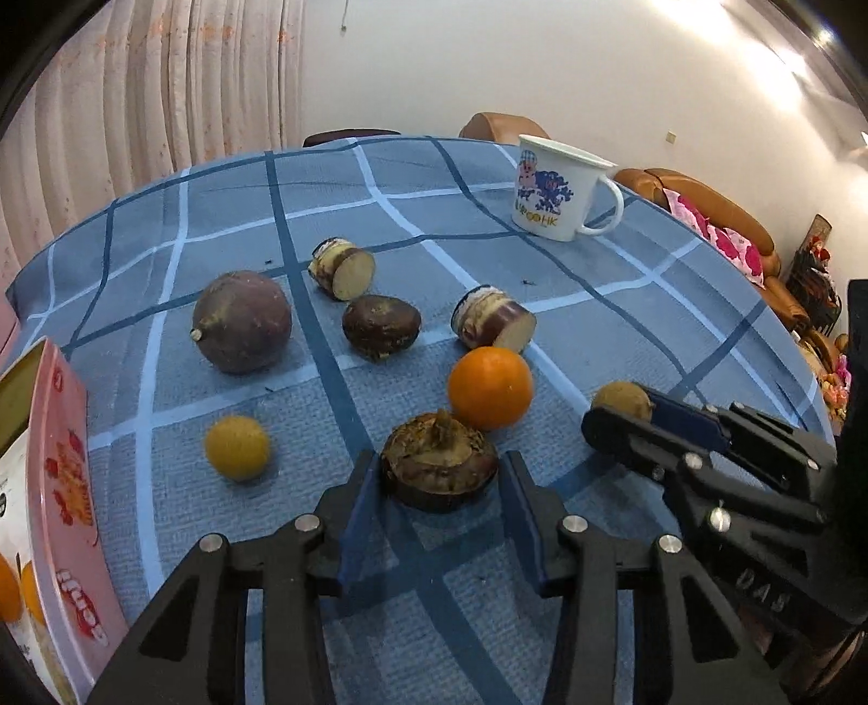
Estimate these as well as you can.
How wide is the round orange at <489, 388>, so I know how far to open the claw?
A: 36 mm B: 73 mm C: 147 mm D: 18 mm

A

The round orange at <489, 388> from the printed mug at <556, 179>, distance?
A: 405 mm B: 240 mm

B

How far away from the viewer does the round orange at <489, 388> sit?
A: 75 mm B: 211 mm C: 126 mm

C

